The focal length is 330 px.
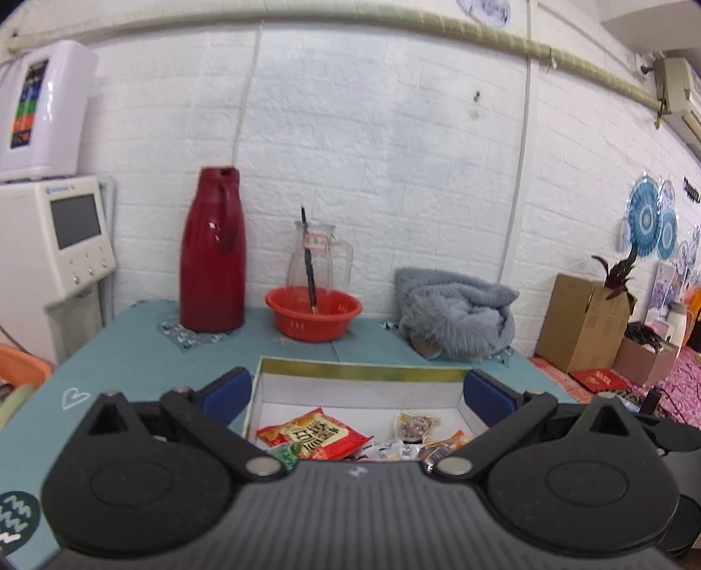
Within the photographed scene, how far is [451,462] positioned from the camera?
61 mm

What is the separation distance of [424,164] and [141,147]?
636 mm

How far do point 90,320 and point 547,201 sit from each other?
46.73 inches

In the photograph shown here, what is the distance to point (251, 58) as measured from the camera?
0.54m

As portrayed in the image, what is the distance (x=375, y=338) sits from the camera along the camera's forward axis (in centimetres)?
64.9

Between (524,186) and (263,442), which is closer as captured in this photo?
(263,442)

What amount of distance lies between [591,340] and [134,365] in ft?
3.37

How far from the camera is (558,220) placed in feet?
2.54

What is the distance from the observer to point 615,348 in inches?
30.18

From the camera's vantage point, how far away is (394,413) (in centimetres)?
40.9

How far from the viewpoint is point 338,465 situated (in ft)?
0.20

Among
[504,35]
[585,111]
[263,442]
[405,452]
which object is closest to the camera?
[405,452]

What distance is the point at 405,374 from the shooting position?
403 mm

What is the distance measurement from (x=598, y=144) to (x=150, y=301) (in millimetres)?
1294

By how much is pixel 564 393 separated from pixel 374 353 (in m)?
0.37

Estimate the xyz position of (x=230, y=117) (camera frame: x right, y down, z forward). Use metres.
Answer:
(-0.271, -0.361, 0.570)

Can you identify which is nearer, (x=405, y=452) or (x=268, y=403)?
(x=405, y=452)

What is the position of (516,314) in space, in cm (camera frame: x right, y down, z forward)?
(43.2, 6.4, 83.5)

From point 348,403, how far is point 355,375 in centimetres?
4.4

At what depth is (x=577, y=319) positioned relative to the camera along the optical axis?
0.73 metres

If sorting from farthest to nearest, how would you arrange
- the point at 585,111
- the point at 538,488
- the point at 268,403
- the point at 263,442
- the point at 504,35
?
the point at 585,111 > the point at 504,35 > the point at 268,403 > the point at 263,442 > the point at 538,488

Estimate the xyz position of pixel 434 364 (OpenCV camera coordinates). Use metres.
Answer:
(0.131, 0.131, 0.566)
